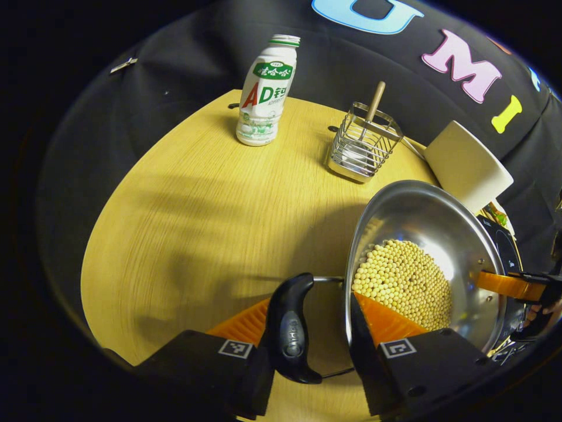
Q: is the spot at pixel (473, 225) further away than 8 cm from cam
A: yep
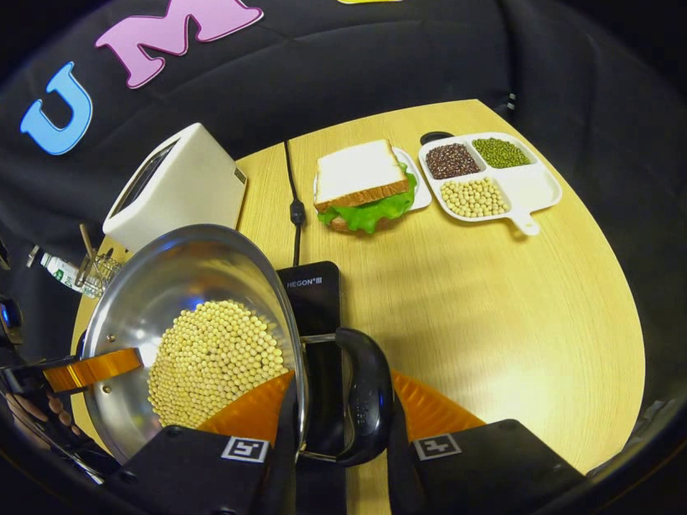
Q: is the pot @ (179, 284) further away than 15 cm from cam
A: yep
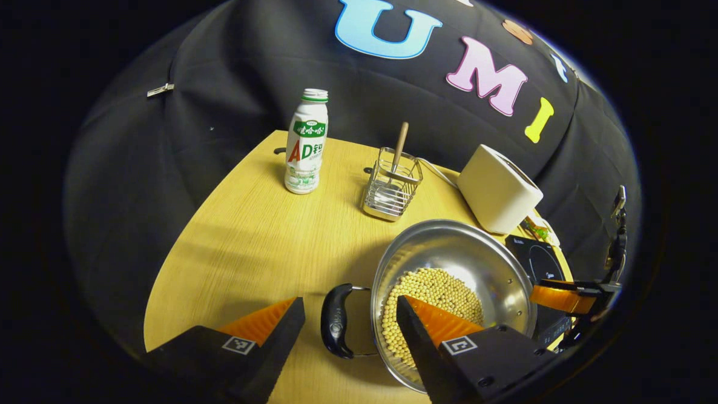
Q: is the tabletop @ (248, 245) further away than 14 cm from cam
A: yep
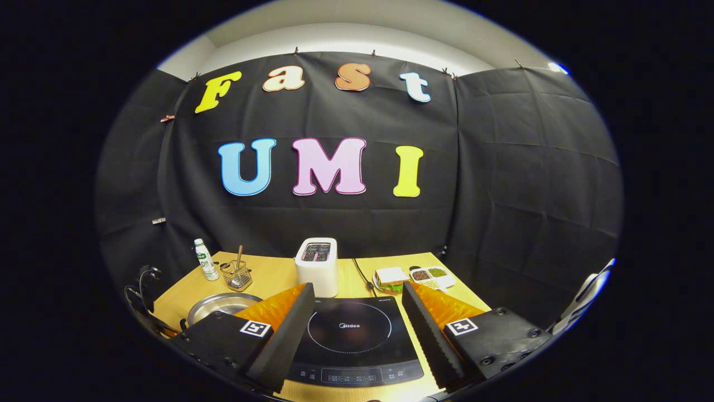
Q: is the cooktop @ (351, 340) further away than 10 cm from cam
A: yep
